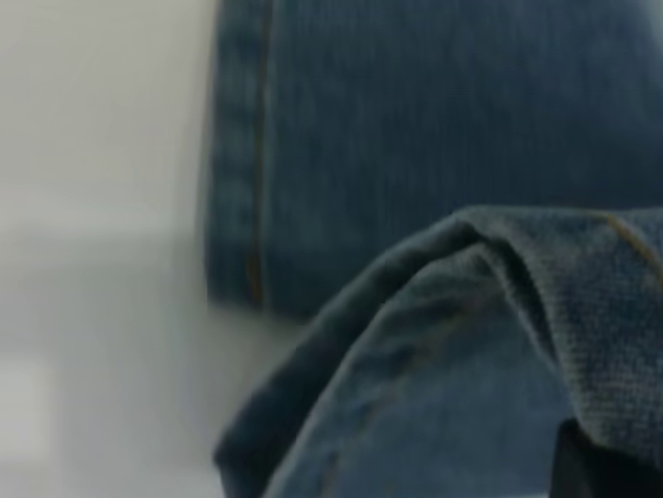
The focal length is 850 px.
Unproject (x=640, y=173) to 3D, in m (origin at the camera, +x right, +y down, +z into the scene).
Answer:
(0.093, -0.023, 0.264)

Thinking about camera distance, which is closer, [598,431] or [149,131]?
[598,431]

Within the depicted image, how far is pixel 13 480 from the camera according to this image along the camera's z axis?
0.684 feet

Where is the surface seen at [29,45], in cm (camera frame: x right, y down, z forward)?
(-7.9, -5.4, 22.7)

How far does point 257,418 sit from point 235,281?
37 millimetres

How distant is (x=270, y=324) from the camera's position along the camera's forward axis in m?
0.23

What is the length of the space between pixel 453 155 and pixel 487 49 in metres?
0.04

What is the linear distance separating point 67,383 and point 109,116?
0.234ft

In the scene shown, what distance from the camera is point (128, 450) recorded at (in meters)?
0.21

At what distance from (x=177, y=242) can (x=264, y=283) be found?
0.086 feet

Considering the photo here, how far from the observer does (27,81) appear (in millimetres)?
225

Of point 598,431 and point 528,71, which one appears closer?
point 598,431

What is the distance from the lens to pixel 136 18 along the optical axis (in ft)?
0.78

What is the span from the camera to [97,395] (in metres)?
0.22

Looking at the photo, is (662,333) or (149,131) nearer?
(662,333)

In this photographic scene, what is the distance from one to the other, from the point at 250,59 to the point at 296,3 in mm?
24

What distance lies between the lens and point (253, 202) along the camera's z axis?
0.776 feet

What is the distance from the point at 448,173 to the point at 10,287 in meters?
0.13

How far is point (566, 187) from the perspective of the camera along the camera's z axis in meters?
0.26

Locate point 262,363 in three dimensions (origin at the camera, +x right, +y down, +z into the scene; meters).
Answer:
(-0.019, 0.031, 0.229)

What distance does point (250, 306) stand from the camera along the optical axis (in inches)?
9.07
